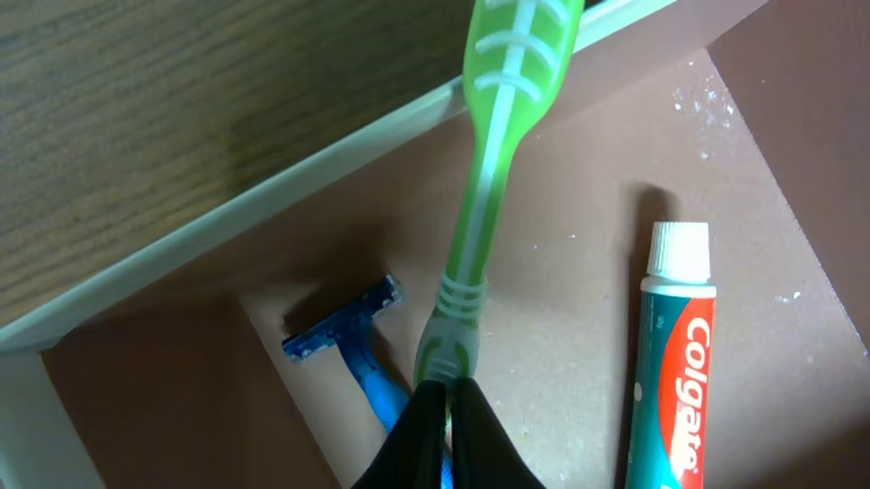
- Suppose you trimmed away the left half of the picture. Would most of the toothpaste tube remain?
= yes
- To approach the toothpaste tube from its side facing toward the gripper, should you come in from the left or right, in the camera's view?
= left
